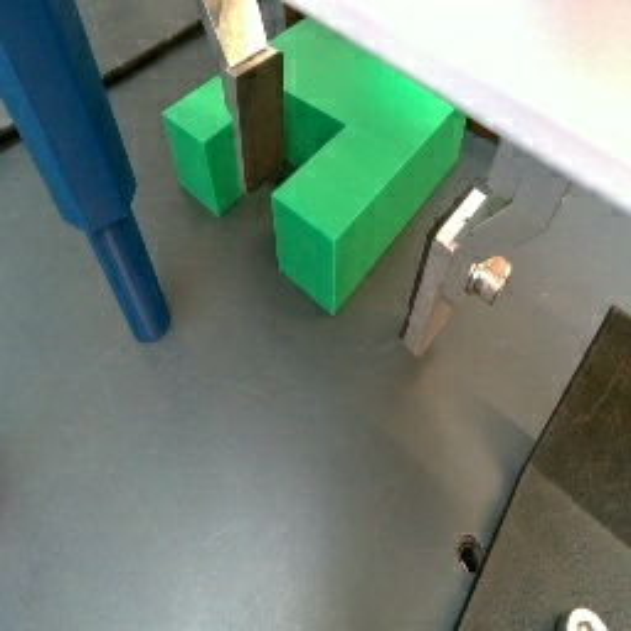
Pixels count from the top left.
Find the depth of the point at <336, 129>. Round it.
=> ~0.17 metres
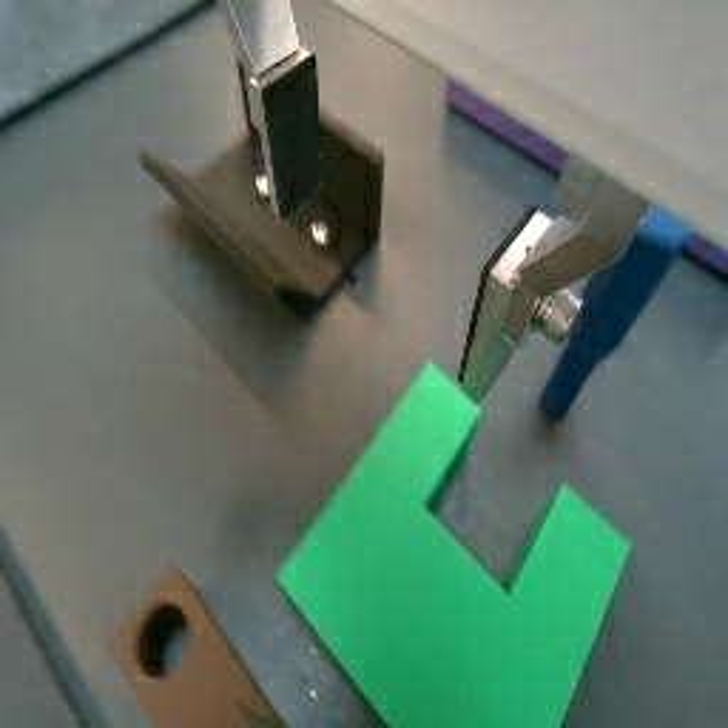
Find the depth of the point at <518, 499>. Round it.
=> ~0.21 metres
